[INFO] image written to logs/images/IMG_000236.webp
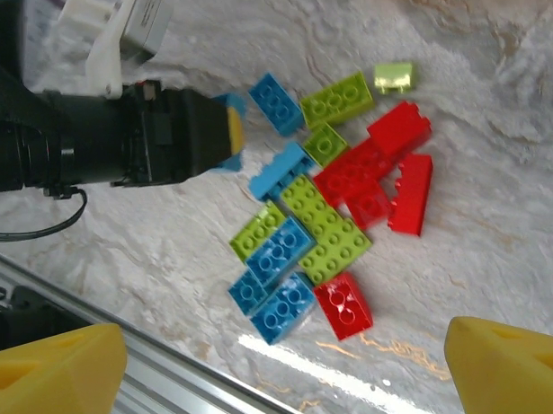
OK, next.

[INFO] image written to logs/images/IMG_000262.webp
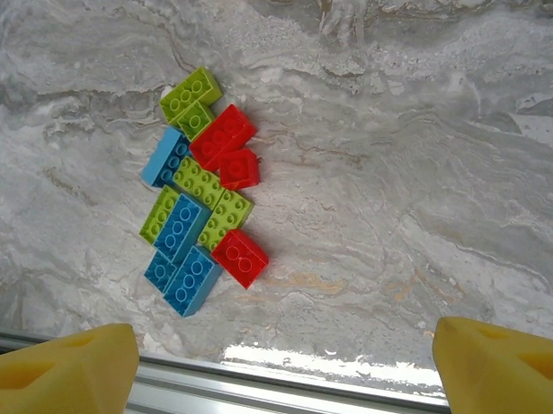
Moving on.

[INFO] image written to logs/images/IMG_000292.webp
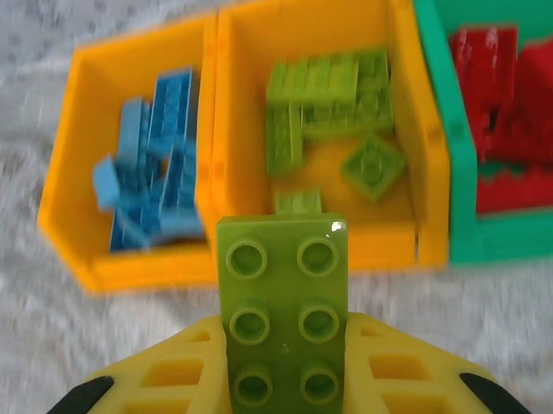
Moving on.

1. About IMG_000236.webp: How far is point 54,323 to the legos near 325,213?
Close to 39.3 cm.
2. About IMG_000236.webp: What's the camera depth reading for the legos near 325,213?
Looks like 32.3 cm.
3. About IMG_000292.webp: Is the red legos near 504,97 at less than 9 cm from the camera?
no
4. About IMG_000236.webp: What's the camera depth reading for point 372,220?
That's 28.9 cm.
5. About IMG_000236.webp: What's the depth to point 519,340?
Its depth is about 7.4 cm.
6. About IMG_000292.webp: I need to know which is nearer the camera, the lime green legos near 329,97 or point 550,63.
I'd say point 550,63.
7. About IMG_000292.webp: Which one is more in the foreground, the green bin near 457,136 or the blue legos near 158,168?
Should be the green bin.
